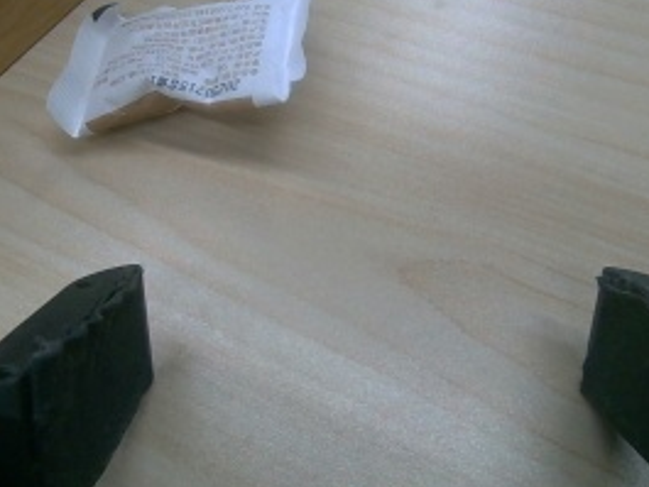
By my estimate, point 454,485 is 94 millimetres from the camera.
The camera is separated from the flimsy packet at 189,50 by 125 millimetres.
The 3D distance between the flimsy packet at 189,50 and point 57,182 comes to 44 millimetres.
Measured in 3D, the distance from point 275,15 to point 552,128 is 74 millimetres.
Point 304,263 has a depth from the camera of 115 millimetres.
